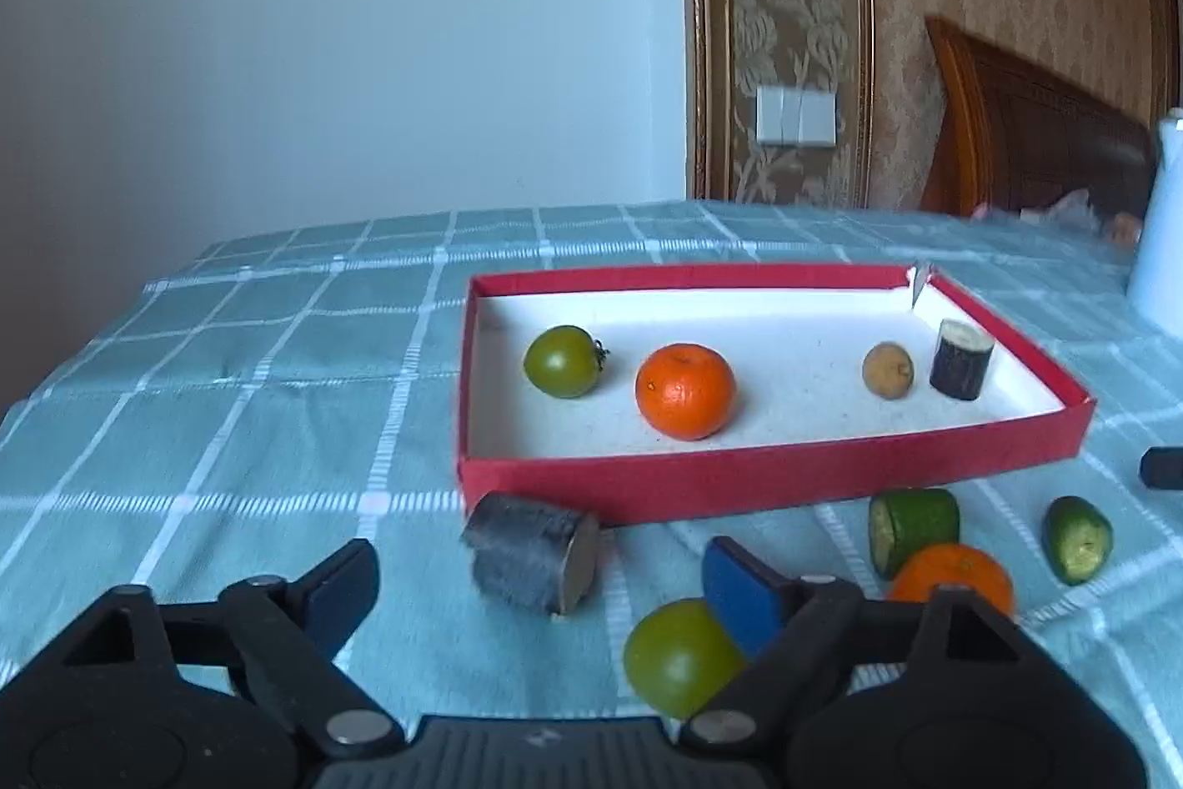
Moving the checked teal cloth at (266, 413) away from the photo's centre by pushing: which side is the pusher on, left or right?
right
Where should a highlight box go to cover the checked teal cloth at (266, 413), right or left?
left
